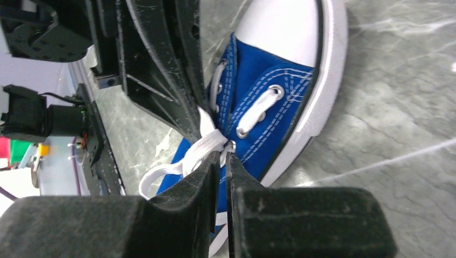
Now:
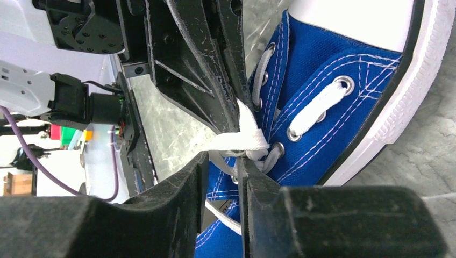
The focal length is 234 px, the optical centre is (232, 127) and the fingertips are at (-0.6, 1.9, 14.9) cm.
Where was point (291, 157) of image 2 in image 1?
[241, 150]
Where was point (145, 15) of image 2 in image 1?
[117, 38]
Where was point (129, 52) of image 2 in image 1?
[102, 66]
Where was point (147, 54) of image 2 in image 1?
[118, 68]
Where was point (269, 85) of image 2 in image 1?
[223, 93]
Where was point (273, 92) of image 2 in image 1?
[227, 99]
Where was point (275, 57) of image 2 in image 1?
[226, 70]
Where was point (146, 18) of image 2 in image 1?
[118, 39]
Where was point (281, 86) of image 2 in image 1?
[232, 94]
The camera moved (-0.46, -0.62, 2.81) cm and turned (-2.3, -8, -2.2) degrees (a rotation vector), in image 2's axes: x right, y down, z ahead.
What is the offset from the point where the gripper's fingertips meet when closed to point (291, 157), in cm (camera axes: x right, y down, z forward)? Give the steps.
In image 1: (241, 150)
Lens distortion: small
Without the rotation = (241, 150) rotated by (2.3, 8, 2.2) degrees = (273, 142)
Parallax in x = 273 − 291 = -18 px
Pixels from centre = 273 − 232 = 41 px
Depth = (focal length × move right − pixels from centre × move ahead) ÷ parallax = (234 × (-0.46) − 41 × 2.81) ÷ (-18) = (-107.64 − 115.21) ÷ (-18) = -222.85 ÷ (-18) = 12.4 cm
Right of the camera = (x − centre x) × depth ÷ focal length = (291 − 232) × 12.4 ÷ 234 = 3.1 cm
Down from the camera = (y − centre y) × depth ÷ focal length = (157 − 127) × 12.4 ÷ 234 = 1.6 cm
From the fingertips = (right, down, depth) − fingertips = (3.1, 1.6, 12.4) − (-0.6, 1.9, 14.9) = (3.7, -0.3, -2.5) cm
If I closed now, would that point be between the fingertips? no
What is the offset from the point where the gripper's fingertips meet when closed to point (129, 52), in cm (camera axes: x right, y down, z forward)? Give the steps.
In image 1: (102, 66)
Lens distortion: too large to triangulate
Depth ≈ 15.4 cm
Right of the camera = (x − centre x) × depth ÷ focal length = (129 − 232) × 15.4 ÷ 234 = -6.8 cm
Down from the camera = (y − centre y) × depth ÷ focal length = (52 − 127) × 15.4 ÷ 234 = -4.9 cm
From the fingertips = (right, down, depth) − fingertips = (-6.8, -4.9, 15.4) − (-0.6, 1.9, 14.9) = (-6.2, -6.8, 0.5) cm
If I closed now, would that point be between the fingertips? no
